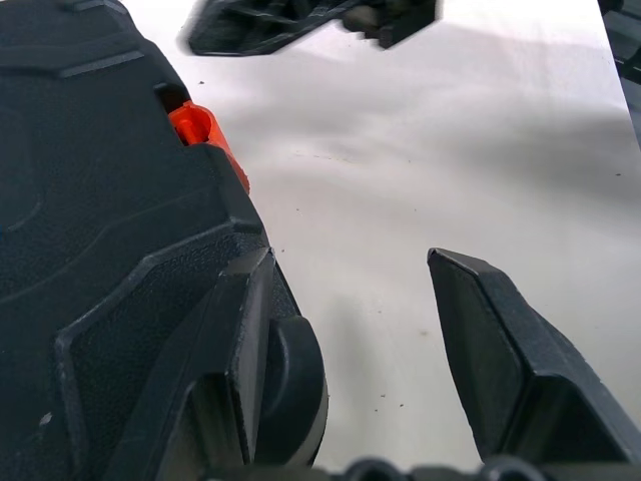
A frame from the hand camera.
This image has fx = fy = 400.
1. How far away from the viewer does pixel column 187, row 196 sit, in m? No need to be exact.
0.12
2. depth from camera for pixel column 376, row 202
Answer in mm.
199
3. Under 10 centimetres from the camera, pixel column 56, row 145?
No
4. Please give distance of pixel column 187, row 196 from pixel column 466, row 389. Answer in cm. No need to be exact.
9
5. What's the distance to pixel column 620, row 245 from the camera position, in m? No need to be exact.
0.19
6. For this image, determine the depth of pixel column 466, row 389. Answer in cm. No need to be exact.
8
